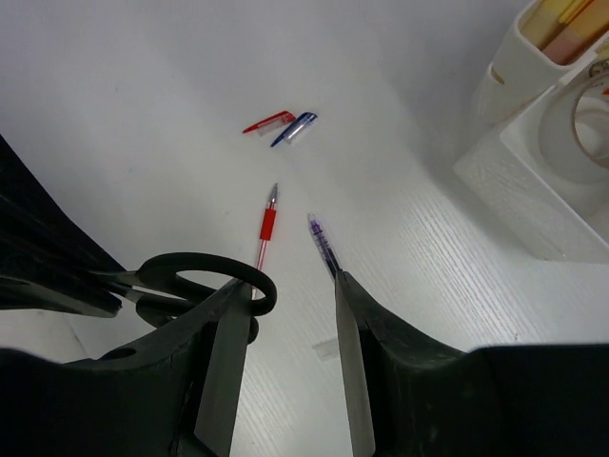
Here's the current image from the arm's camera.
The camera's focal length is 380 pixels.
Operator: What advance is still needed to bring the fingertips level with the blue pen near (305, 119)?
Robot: 22.4 cm
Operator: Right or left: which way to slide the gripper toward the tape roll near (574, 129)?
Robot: Right
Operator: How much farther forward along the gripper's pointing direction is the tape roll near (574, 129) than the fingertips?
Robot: 17.0 cm
